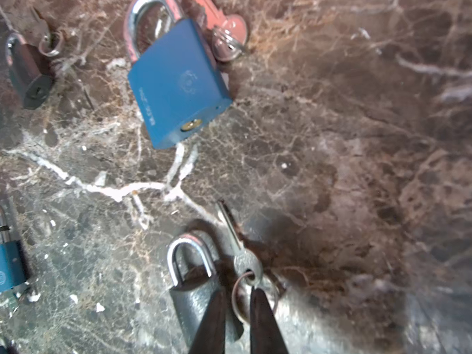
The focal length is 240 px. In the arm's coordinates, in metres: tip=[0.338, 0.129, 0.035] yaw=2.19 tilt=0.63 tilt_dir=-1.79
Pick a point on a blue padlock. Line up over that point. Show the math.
Blue padlock: pixel (178, 87)
Where the gripper would land: (252, 279)
Offset right in the picture ≈ -0.026 m
Offset up in the picture ≈ 0.084 m
Picture right, in the arm's axes = (cos(yaw), sin(yaw)) = (cos(2.19), sin(2.19)) = (-0.580, 0.814)
Picture up, in the arm's axes = (-sin(yaw), cos(yaw)) = (-0.814, -0.580)
Move = offset right × picture right + offset up × picture up = -0.026 × (-0.580, 0.814) + 0.084 × (-0.814, -0.580) = (-0.053, -0.070) m
New position = tip + move = (0.338, 0.129) + (-0.053, -0.070) = (0.285, 0.059) m
Distance to move = √((-0.053)² + (-0.070)²) = 0.088 m
Lined up before moving (within 0.02 m)? 0.088 ≥ 0.02, so no
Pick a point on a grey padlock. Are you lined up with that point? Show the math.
Grey padlock: pixel (193, 302)
Where the gripper would land: (252, 279)
Offset right in the picture ≈ -0.025 m
Offset up in the picture ≈ -0.009 m
Picture right, in the arm's axes = (cos(yaw), sin(yaw)) = (cos(2.19), sin(2.19)) = (-0.580, 0.814)
Picture up, in the arm's axes = (-sin(yaw), cos(yaw)) = (-0.814, -0.580)
Move = offset right × picture right + offset up × picture up = -0.025 × (-0.580, 0.814) + (-0.009) × (-0.814, -0.580) = (0.022, -0.015) m
New position = tip + move = (0.338, 0.129) + (0.022, -0.015) = (0.360, 0.114) m
Distance to move = √(0.022² + (-0.015)²) = 0.027 m
Lined up (within 0.02 m)? 0.027 ≥ 0.02, so no
